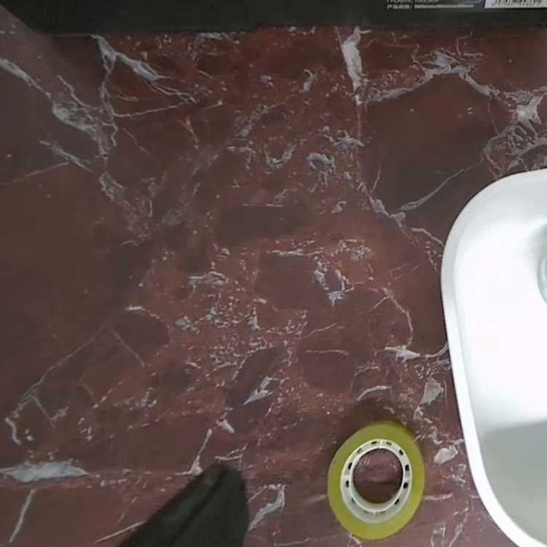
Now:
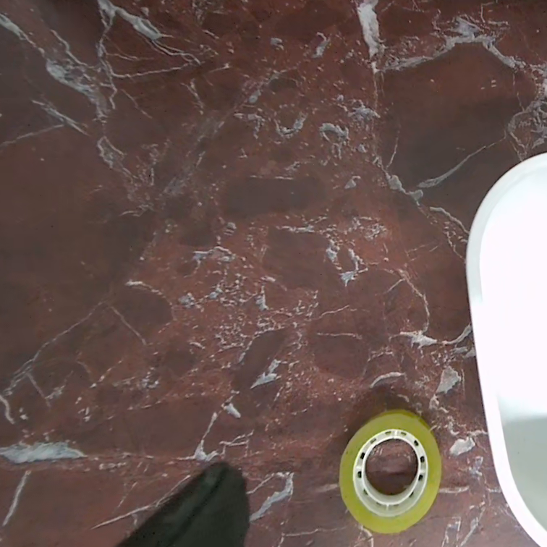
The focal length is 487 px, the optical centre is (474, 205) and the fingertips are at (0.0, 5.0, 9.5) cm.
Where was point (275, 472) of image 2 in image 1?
[267, 485]
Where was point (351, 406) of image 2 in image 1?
[339, 419]
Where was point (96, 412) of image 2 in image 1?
[98, 431]
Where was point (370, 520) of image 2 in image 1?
[358, 527]
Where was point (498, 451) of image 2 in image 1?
[474, 456]
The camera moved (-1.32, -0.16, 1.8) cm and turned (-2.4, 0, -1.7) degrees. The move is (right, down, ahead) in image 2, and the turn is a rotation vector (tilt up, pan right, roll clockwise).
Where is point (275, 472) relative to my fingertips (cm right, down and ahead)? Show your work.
Same point in image 1: (267, 485)
Lens distortion: small, but non-square pixels can throw off triangulation
Estimated depth ~ 24.0 cm
Right of the camera ~ -9.8 cm
Down from the camera ~ 12.3 cm
Offset = (right, down, depth) - fingertips = (-9.8, 12.3, 24.0) - (0.0, 5.0, 9.5) = (-9.8, 7.3, 14.5) cm
Between the fingers? no
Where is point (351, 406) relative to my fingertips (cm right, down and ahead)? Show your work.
Same point in image 1: (339, 419)
Lens distortion: small
With the camera's turn undone = (339, 419) rotated by (2.4, 0, 1.7) degrees = (335, 391)
Shift in x = 335 - 351 = -16 px
Pixels from centre = 335 - 474 = -139 px
Depth = (focal length * move right - pixels from centre * move ahead) / shift = (487 * (-1.32) - (-139) * 1.8) / (-16) = (-642.84 - (-250.2)) / (-16) = -392.64 / (-16) = 24.5 cm
Right of the camera ~ -6.2 cm
Down from the camera ~ 9.5 cm
Offset = (right, down, depth) - fingertips = (-6.2, 9.5, 24.5) - (0.0, 5.0, 9.5) = (-6.2, 4.5, 15.0) cm
Between the fingers? no
